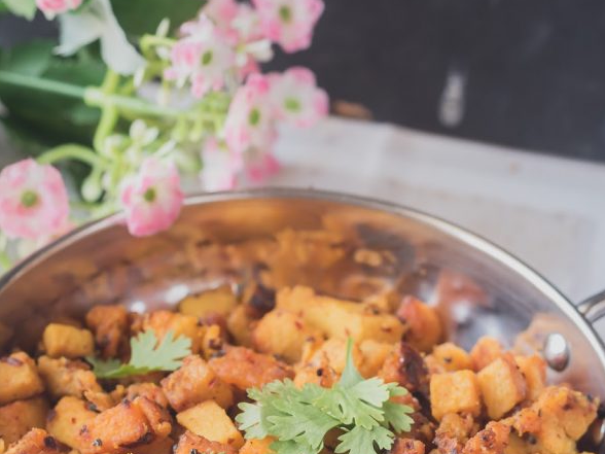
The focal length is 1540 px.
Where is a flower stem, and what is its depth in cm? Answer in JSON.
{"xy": [72, 154], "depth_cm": 51.0}
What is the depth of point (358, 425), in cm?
40.9
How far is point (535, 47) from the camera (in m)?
0.59
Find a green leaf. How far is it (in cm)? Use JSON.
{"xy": [324, 417], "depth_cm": 41.1}
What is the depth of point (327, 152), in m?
0.59
